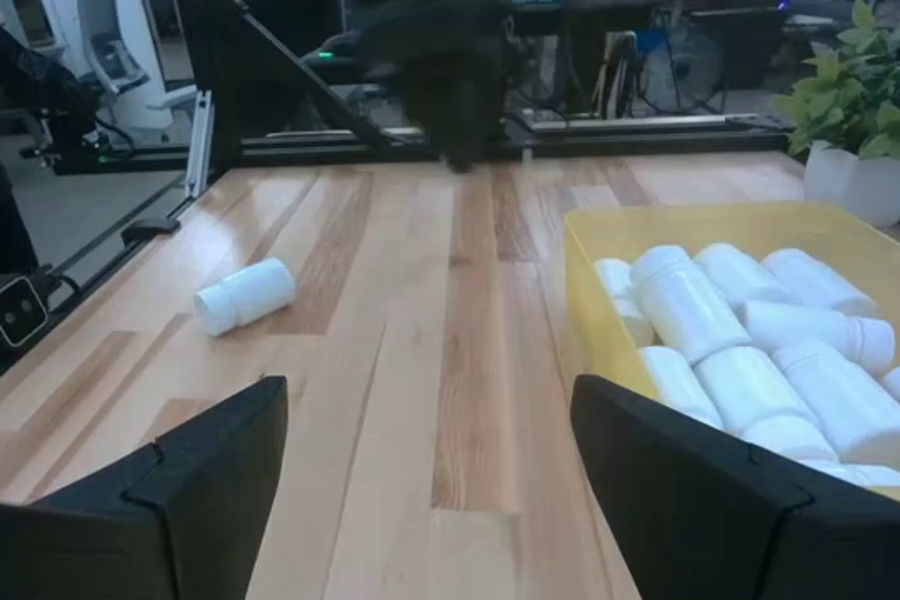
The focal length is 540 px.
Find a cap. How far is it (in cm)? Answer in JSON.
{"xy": [217, 314], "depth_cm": 39.4}
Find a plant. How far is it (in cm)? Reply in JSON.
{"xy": [847, 105], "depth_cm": 44.2}
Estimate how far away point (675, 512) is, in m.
0.07
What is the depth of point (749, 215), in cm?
38.3
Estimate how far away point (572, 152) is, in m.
0.71
